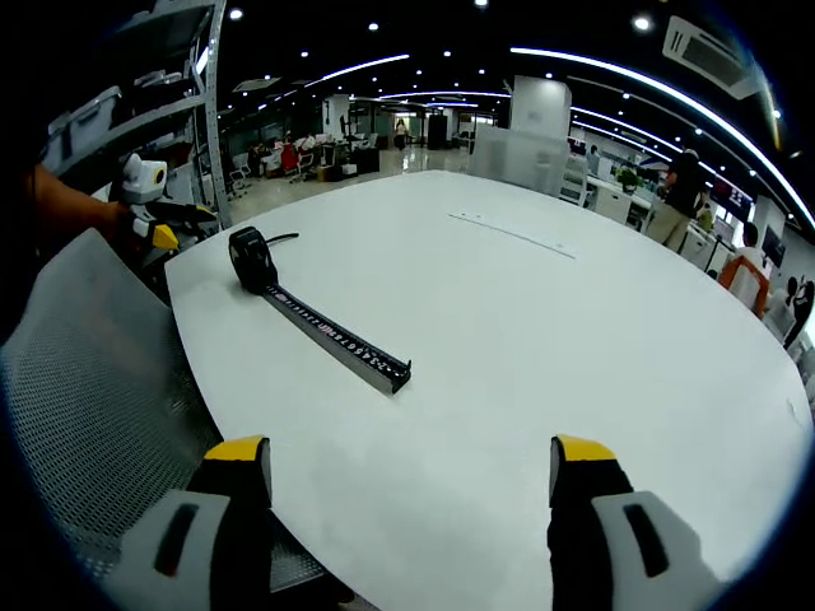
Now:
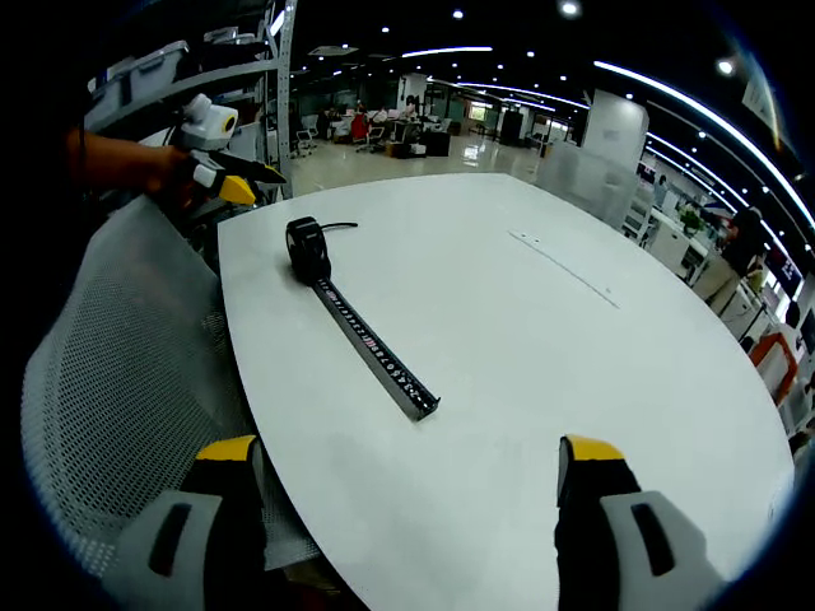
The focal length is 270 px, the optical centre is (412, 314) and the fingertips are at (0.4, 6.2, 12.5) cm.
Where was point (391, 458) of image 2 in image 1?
[372, 442]
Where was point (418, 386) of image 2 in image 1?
[385, 357]
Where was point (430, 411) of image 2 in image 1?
[404, 379]
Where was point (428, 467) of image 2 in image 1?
[416, 440]
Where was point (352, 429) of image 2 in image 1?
[326, 422]
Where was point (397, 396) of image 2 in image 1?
[366, 374]
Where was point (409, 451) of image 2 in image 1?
[389, 430]
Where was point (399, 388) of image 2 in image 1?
[365, 365]
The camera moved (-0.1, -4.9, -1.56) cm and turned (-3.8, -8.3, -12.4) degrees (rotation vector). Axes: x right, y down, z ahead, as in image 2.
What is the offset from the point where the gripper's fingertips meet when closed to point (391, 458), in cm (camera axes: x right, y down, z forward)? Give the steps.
Same point in image 1: (372, 442)
Lens distortion: too large to triangulate
Estimated depth ≈ 21.6 cm
Right of the camera ≈ -1.8 cm
Down from the camera ≈ 12.9 cm
Offset = (right, down, depth) − fingertips = (-1.8, 12.9, 21.6) − (0.4, 6.2, 12.5) = (-2.2, 6.7, 9.1) cm
Between the fingers? no
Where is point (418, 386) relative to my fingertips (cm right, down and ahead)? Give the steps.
Same point in image 1: (385, 357)
Lens distortion: small
Without the rotation = (385, 357) rotated by (3.8, 8.3, 12.4) degrees = (417, 336)
Disparity in y = 336 − 386 = -50 px
Pixels from centre = 336 − 314 = 22 px
Depth = (focal length × move down − pixels from centre × move ahead) / disparity = (270 × (-4.9) − 22 × (-1.56)) / (-50) = (-1323 − (-34.32)) / (-50) = -1288.68 / (-50) = 25.8 cm
Right of the camera = (x − centre x) × depth / focal length = (418 − 412) × 25.8 / 270 = 0.6 cm
Down from the camera = (y − centre y) × depth / focal length = (386 − 314) × 25.8 / 270 = 6.9 cm
Offset = (right, down, depth) − fingertips = (0.6, 6.9, 25.8) − (0.4, 6.2, 12.5) = (0.2, 0.7, 13.3) cm
Between the fingers? no
